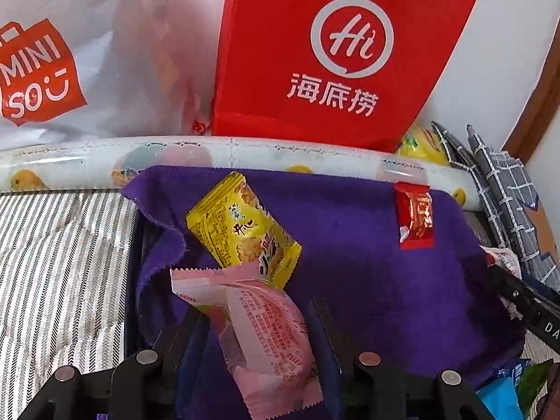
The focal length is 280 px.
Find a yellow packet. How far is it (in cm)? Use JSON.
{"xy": [244, 230], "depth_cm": 16.9}
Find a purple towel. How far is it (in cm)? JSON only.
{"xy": [368, 269], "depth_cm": 22.6}
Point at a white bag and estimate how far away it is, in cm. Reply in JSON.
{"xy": [52, 54], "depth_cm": 13.7}
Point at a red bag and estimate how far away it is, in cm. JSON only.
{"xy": [340, 40], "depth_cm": 20.4}
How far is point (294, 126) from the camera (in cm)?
27.4
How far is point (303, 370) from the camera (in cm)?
8.9
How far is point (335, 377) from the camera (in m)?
0.072
